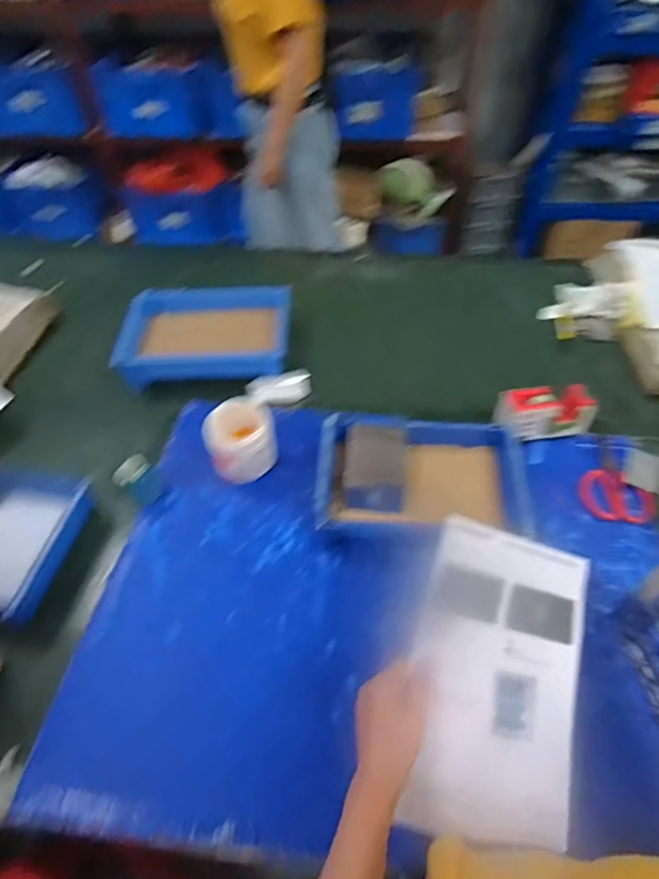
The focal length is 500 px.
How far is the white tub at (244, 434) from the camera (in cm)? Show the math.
Edges: (240, 396), (240, 484)
True size ≈ 14.4 cm
Size in the image = 484 − 396 = 88 px
Depth = focal length × true size / size in the image = 500 × 14.4 / 88 = 81.8 cm
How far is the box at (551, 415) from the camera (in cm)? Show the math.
Edges: (492, 417), (598, 407)
True size ≈ 18.2 cm
Size in the image = √((598 − 492)² + (417 − 407)²) = 106 px
Depth = focal length × true size / size in the image = 500 × 18.2 / 106 = 85.8 cm
